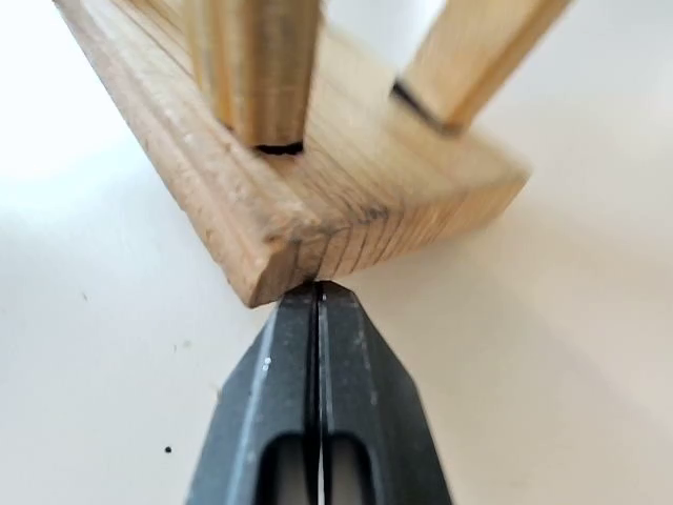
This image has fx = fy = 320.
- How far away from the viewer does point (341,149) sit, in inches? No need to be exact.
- It's about 4 in away.
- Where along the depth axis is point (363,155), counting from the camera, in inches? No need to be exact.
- Somewhere near 4 in.
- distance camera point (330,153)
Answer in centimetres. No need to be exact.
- About 10 cm.
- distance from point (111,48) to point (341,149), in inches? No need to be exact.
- Estimated: 4 in.
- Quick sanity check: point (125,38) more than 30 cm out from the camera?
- No
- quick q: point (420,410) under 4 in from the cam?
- Yes
